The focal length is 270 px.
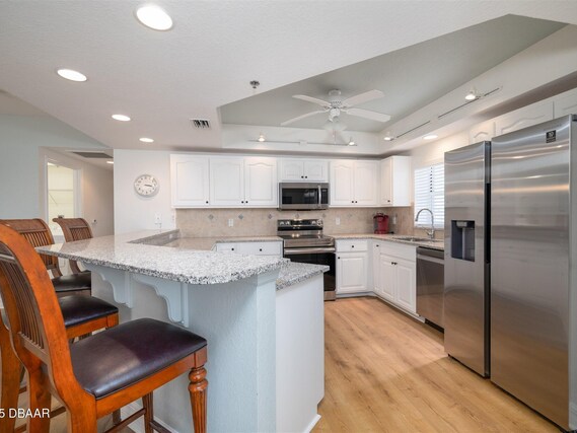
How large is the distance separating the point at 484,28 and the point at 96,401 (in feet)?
9.43

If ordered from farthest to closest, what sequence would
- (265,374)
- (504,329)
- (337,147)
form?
1. (337,147)
2. (504,329)
3. (265,374)

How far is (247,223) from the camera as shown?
4388mm

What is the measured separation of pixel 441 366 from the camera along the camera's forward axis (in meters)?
2.21

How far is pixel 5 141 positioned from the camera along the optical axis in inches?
143

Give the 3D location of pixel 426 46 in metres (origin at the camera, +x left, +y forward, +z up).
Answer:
(-1.06, 2.09, 1.31)

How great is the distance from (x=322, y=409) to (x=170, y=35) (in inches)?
91.5

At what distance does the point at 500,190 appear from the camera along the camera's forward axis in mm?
1855

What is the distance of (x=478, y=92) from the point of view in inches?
99.9

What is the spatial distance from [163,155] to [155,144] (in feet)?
1.22

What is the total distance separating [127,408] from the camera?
5.34 ft

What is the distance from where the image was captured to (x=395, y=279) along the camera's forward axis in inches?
137

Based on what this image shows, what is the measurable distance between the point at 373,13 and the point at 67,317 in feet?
6.45

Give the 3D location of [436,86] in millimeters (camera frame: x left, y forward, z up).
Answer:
(-1528, 2794, 1339)

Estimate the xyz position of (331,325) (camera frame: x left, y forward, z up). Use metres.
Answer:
(-0.47, 3.03, -1.20)

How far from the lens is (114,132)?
3071 millimetres

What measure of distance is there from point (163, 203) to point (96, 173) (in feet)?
9.30

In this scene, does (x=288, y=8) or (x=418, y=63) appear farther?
(x=418, y=63)

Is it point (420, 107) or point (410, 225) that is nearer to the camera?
point (420, 107)

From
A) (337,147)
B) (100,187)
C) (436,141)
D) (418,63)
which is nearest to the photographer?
(418,63)

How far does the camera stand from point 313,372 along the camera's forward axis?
159cm

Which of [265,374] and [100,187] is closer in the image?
[265,374]

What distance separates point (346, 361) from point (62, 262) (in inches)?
192
